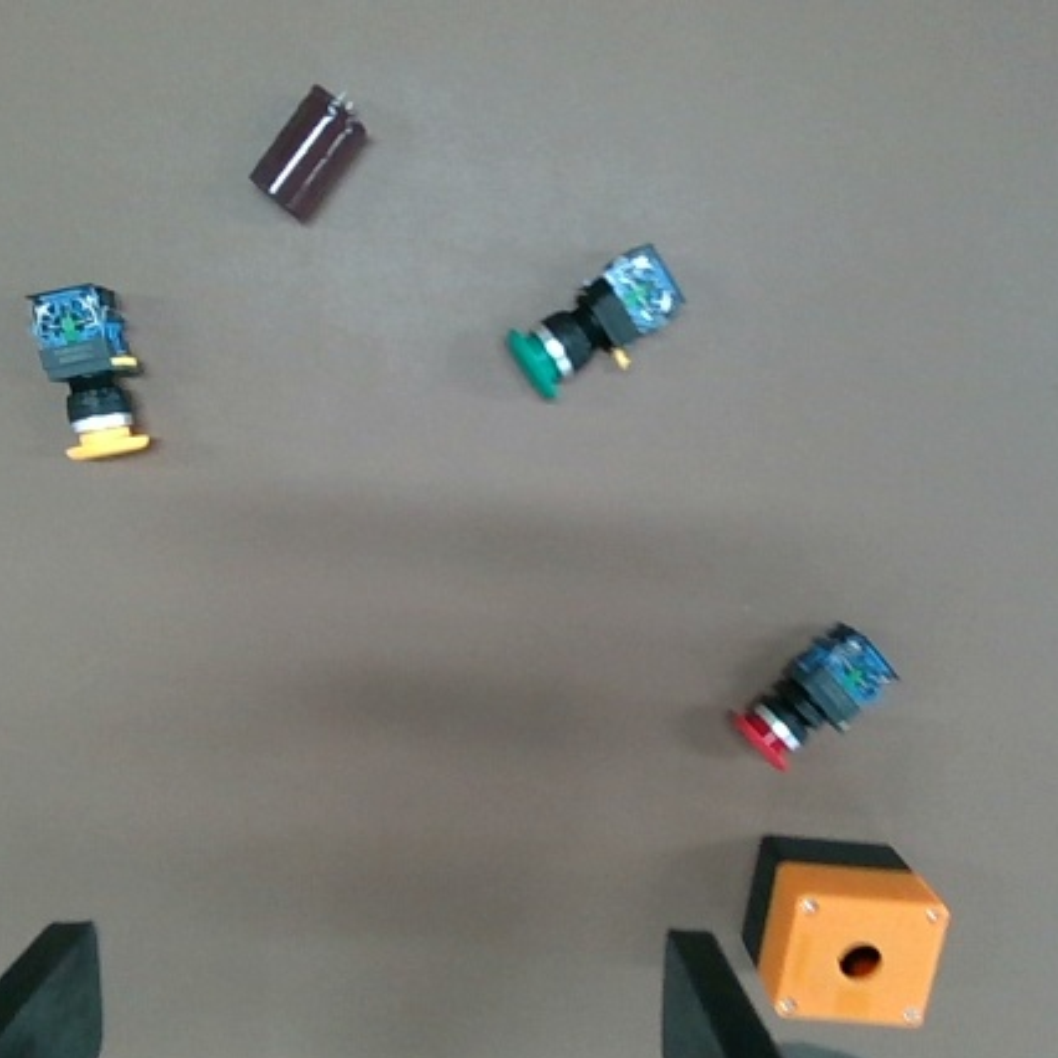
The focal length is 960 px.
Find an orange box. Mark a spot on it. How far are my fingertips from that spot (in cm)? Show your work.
Where the fingertips would meet: at (390, 949), depth ≈ 16.4 cm
Orange box: at (848, 925), depth ≈ 48.4 cm
Forward = object depth - fingertip depth = 48.4 - 16.4 = 32.0 cm
Right of the fingertips ≈ 21.1 cm
Down from the fingertips ≈ 10.5 cm
Distance = √(forward² + right² + down²) = √(32.0² + 21.1² + 10.5²) = 39.7 cm
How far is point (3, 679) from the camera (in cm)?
51.8
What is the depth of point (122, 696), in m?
0.520
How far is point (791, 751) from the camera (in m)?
0.493
